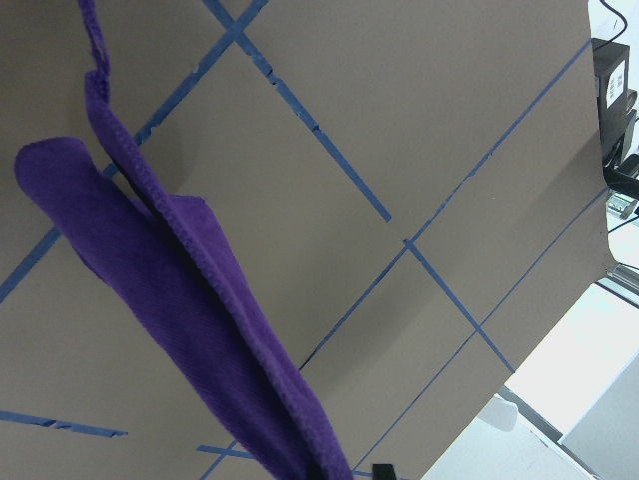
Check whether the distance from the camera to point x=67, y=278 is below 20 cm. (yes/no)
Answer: no
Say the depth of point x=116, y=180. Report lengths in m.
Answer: approx. 0.383 m
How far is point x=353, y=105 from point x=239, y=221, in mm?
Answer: approx. 170 mm
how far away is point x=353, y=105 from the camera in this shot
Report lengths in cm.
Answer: approx. 48.7 cm
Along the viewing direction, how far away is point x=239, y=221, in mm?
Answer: approx. 477 mm
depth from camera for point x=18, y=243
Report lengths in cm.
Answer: approx. 36.3 cm
